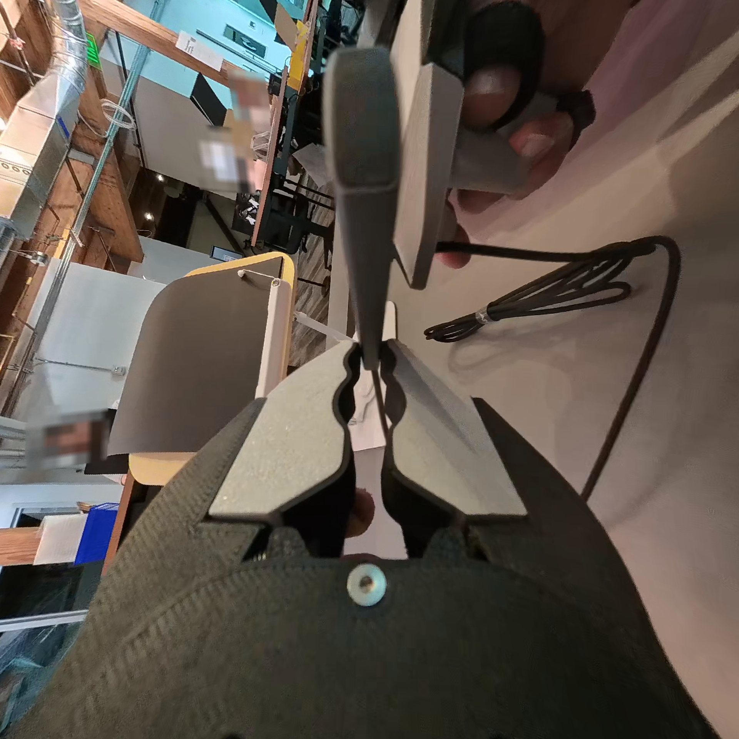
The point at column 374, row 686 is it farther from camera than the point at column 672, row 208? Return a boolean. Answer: false
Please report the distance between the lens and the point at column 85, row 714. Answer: 38mm
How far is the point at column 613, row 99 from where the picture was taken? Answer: 226mm
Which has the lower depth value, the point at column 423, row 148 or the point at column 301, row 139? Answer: the point at column 423, row 148
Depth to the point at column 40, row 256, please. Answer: 2922mm
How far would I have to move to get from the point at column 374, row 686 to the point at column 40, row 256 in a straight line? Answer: 4374mm
